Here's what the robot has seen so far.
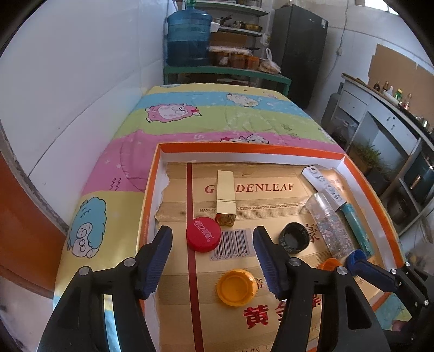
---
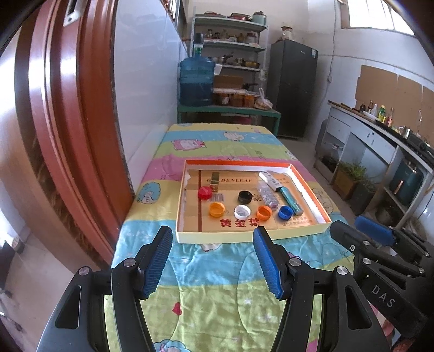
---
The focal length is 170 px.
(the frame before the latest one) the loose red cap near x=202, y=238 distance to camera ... 131 mm
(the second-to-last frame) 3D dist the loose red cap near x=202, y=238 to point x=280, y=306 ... 91 mm
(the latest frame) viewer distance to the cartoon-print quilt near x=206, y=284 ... 213 mm
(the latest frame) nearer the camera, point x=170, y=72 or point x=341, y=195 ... point x=170, y=72
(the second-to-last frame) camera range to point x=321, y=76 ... 1553 mm
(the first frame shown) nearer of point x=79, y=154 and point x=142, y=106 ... point x=79, y=154
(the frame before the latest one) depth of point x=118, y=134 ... 263 mm
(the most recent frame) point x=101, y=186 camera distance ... 240 mm
